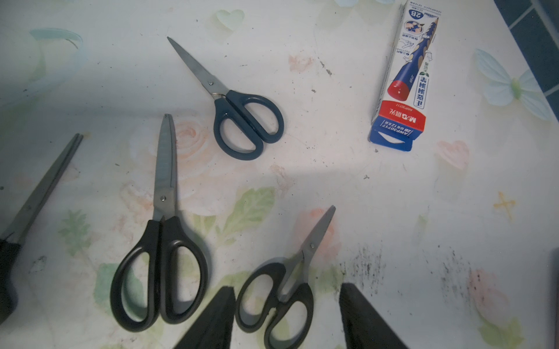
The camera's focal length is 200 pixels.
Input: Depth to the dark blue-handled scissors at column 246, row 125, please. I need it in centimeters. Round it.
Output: 19cm
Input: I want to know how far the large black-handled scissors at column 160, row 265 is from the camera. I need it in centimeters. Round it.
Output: 15cm
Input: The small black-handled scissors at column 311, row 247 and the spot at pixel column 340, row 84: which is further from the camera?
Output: the spot at pixel column 340, row 84
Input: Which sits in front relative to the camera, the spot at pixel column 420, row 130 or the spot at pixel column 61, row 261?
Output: the spot at pixel column 61, row 261
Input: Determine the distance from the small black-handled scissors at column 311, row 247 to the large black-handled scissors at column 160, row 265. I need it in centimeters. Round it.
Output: 12cm
